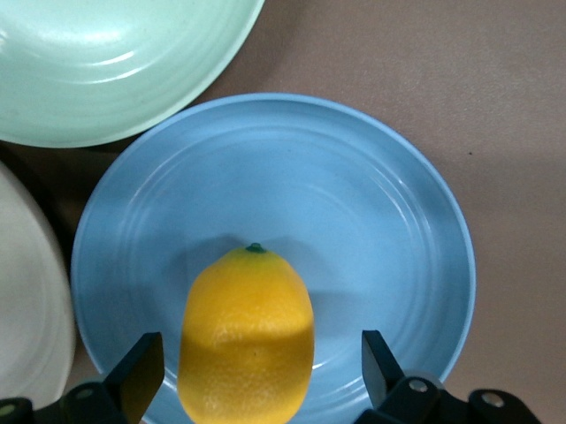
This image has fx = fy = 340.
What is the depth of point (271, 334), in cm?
13.0
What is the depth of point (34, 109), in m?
0.153
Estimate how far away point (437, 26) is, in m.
0.161
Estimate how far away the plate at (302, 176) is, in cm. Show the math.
Real size ≈ 18.6 cm
Edge pixels: (72, 258), (473, 258)
Size in pixels = 473 − 72 = 401 px
Distance = focal length × real size ÷ size in pixels = 340 × 18.6 ÷ 401 = 15.8 cm
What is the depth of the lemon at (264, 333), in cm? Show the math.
Real size ≈ 5.3 cm
Edge pixels: (182, 333), (313, 333)
Size in pixels = 313 − 182 = 131 px
Distance = focal length × real size ÷ size in pixels = 340 × 5.3 ÷ 131 = 13.8 cm
